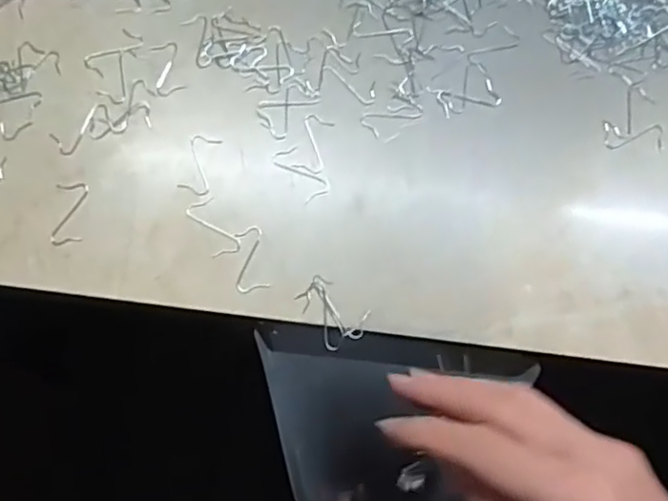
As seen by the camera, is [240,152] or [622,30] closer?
[240,152]

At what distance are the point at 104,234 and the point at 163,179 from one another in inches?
1.70

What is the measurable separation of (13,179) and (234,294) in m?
0.14

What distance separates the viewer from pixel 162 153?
0.34m

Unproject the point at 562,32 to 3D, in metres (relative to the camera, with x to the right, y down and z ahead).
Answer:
(0.137, -0.131, 0.386)

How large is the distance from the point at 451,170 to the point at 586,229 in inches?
3.07

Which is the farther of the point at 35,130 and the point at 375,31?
the point at 375,31

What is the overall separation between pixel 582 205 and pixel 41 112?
0.31 metres

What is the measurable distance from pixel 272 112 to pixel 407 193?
0.09 meters

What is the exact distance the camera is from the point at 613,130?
0.37m

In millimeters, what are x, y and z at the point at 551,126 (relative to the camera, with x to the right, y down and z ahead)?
(123, -71, 366)

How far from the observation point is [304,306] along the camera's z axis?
0.32m

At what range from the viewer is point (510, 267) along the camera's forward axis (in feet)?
1.11

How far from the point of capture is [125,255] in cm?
32.7

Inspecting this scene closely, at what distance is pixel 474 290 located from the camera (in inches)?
13.06

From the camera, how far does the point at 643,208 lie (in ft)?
1.16

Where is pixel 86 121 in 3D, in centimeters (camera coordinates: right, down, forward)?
(-14.0, -7.3, 34.7)

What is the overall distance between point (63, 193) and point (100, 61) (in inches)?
3.29

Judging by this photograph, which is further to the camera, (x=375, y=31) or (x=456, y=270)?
(x=375, y=31)

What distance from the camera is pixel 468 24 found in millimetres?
383

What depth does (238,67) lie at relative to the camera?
1.196 ft
